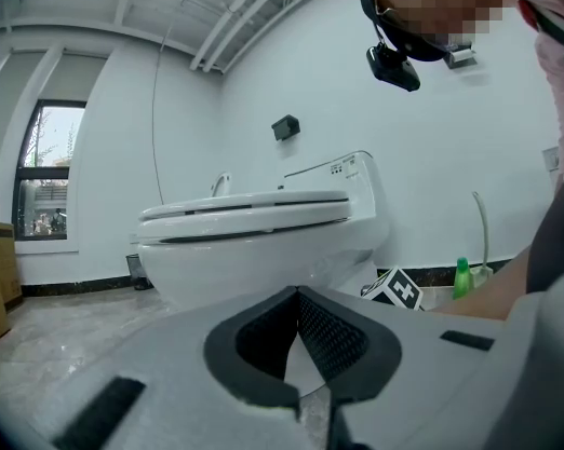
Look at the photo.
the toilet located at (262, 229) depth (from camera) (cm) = 19
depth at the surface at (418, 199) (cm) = 59
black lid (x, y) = not in frame
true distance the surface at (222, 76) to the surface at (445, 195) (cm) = 293
